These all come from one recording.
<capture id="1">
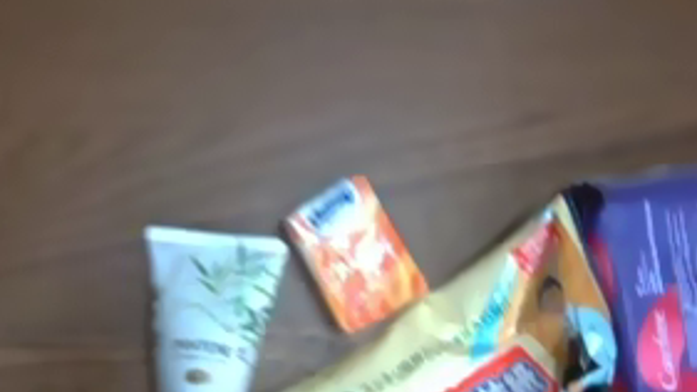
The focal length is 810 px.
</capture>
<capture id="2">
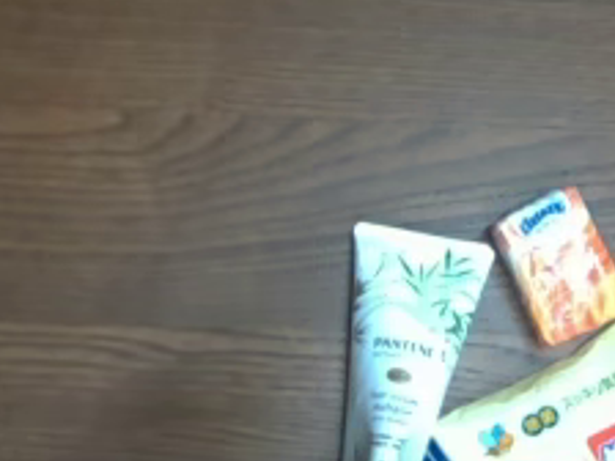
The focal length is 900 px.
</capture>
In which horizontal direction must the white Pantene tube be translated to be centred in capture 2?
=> Left.
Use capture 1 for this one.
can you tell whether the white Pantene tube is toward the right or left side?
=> Left.
